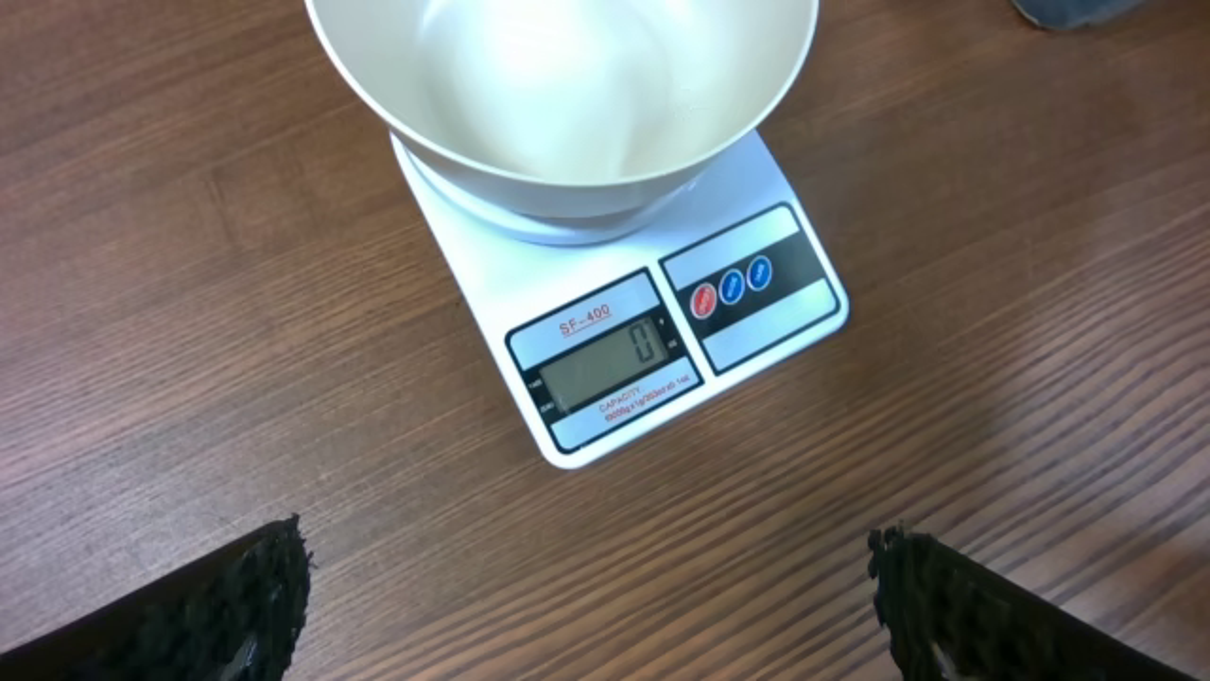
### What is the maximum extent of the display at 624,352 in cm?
5 cm

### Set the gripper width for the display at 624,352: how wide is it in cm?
2 cm

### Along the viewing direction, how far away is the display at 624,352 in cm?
26 cm

